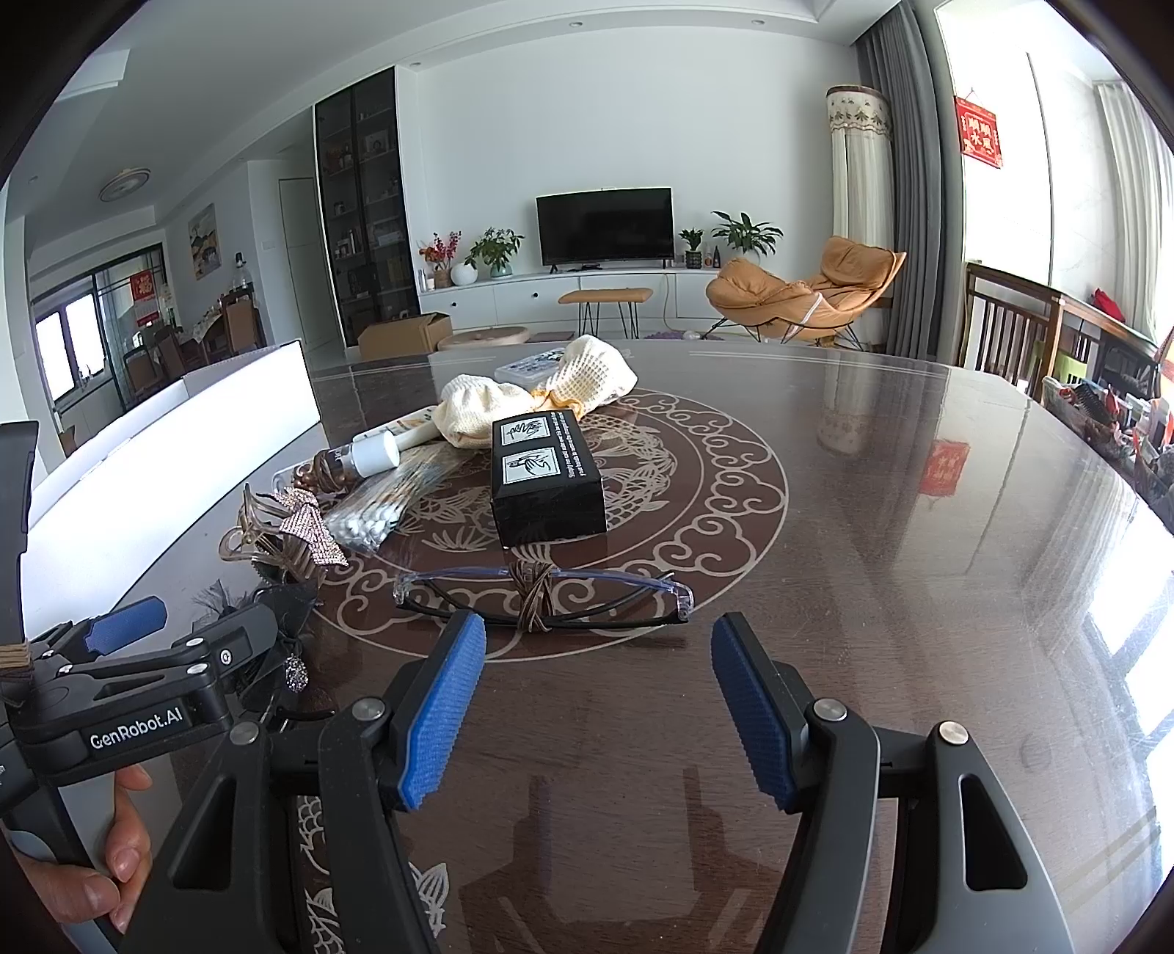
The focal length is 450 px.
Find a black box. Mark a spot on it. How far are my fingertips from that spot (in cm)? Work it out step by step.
Where the fingertips would meet: pixel (599, 629), depth ≈ 12.9 cm
Black box: pixel (548, 485), depth ≈ 23.0 cm
Ahead = object depth − fingertip depth = 23.0 − 12.9 = 10.1 cm
Right of the fingertips ≈ -2.5 cm
Down from the fingertips ≈ -4.6 cm
Total distance = √(ahead² + right² + down²) = √(10.1² + (-2.5)² + (-4.6)²) = 11.4 cm
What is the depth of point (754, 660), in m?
0.09
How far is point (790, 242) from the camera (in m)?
2.38
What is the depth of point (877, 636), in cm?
17.0
